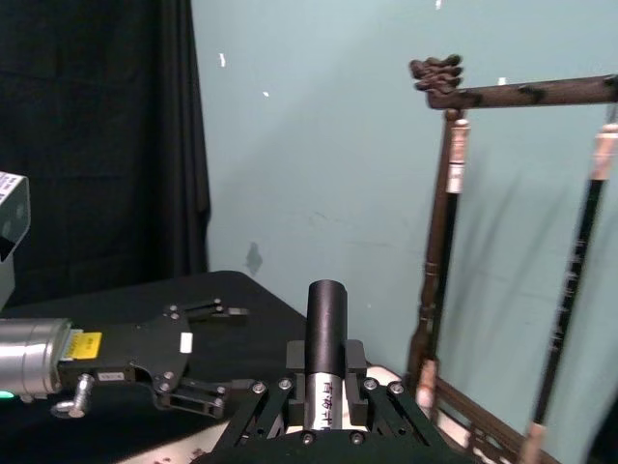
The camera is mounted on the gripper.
Input: Distance of the point at <238, 145> relative to the point at <325, 334>? Reply in plain English.
Output: The distance is about 28.4 in.
Input: How far is the point at <325, 334> from me, looking through this camera? Reply in plain English.
Output: It's 6.4 in away.
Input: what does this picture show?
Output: a robot workspace with a pale blue-green wall, a black curtain, a second robot gripper on the left and a dark carved wooden rack on the right.
Input: How far away from the viewer does the point at <82, 378> sit? Reply in plain English.
Output: It's about 11.5 in away.
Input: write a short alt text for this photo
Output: a black gripper holds a dark cylindrical object near a wooden rack with long dark-handled sticks hanging from it.
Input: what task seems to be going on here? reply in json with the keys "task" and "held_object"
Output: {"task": "handling a dark cylindrical object near a wooden hanging rack", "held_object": "black cylinder with a pale section bearing dark characters"}
